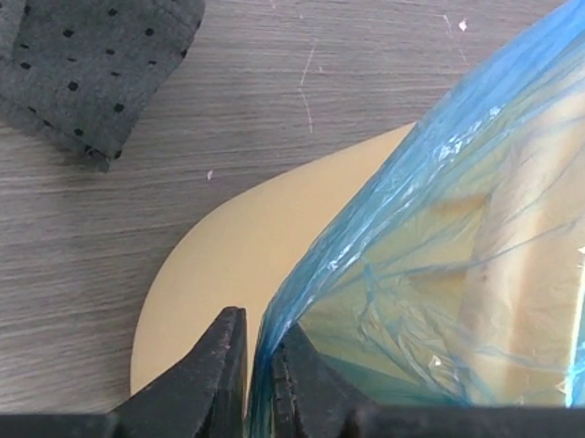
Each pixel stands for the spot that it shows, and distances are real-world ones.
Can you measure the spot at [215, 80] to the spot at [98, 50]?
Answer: Just about 8.1 cm.
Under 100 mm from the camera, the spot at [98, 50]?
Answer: Nope.
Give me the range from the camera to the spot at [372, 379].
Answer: I'd estimate 12.6 cm.
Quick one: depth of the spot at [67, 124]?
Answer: I'd estimate 25.7 cm.
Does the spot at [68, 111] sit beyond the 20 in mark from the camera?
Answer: Nope.
